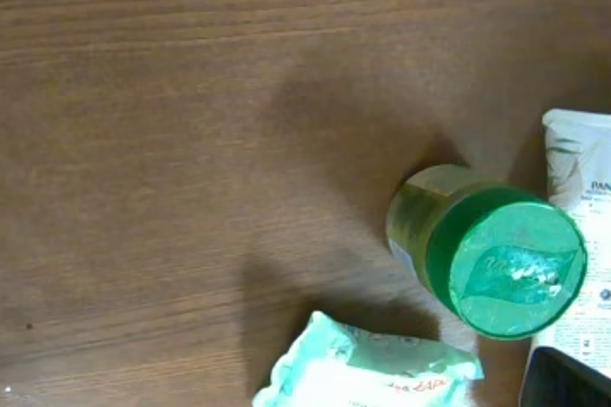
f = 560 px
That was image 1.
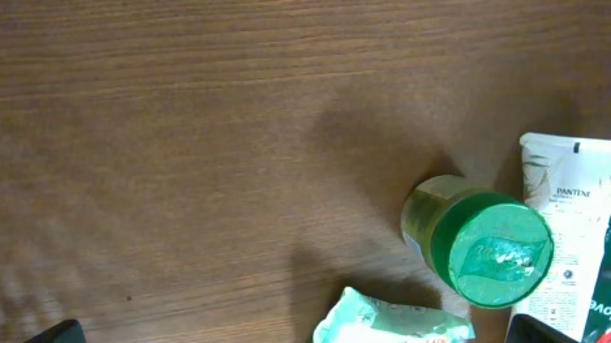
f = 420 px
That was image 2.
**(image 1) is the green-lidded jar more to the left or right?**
Right

